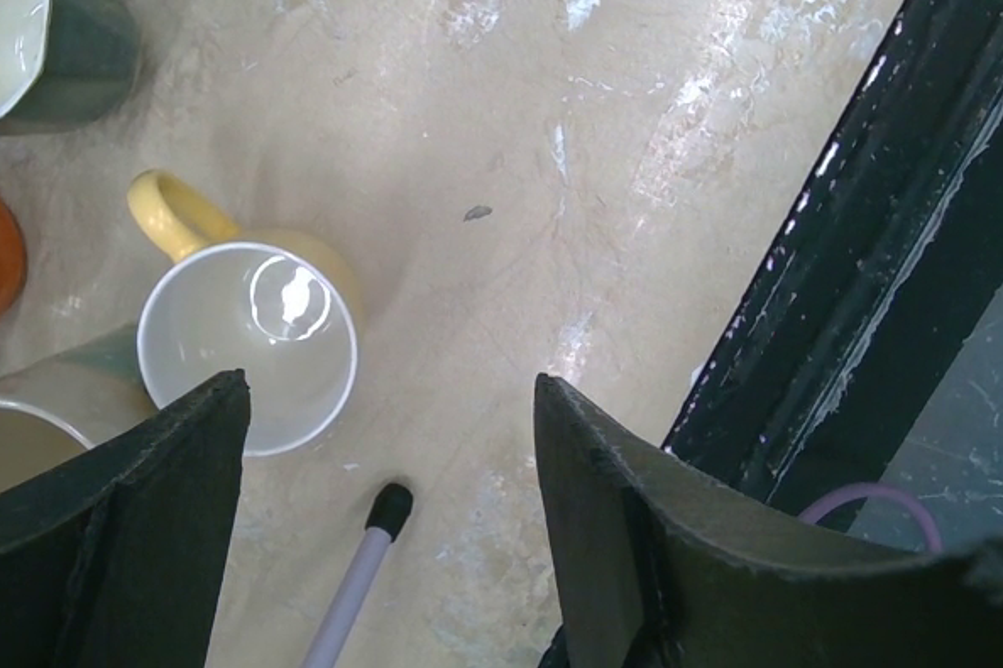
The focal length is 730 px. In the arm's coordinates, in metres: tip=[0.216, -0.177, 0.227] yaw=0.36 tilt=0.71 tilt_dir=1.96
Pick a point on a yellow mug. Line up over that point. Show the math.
Yellow mug: pixel (244, 347)
Spot straight below the gripper: (420, 262)
Gap right in the image ≈ -0.088 m
Gap up in the image ≈ -0.043 m
Image right, in the arm's axes = (cos(yaw), sin(yaw)) = (cos(0.36), sin(0.36)) = (0.936, 0.352)
Image up, in the arm's axes = (-sin(yaw), cos(yaw)) = (-0.352, 0.936)
Move = gap right × image right + gap up × image up = -0.088 × (0.936, 0.352) + (-0.043) × (-0.352, 0.936) = (-0.067, -0.071) m
Goal = tip + move = (0.216, -0.177) + (-0.067, -0.071) = (0.149, -0.248) m
Length of the move = √((-0.067)² + (-0.071)²) = 0.098 m
Already lined up (within 0.02 m)? 0.098 ≥ 0.02, so no
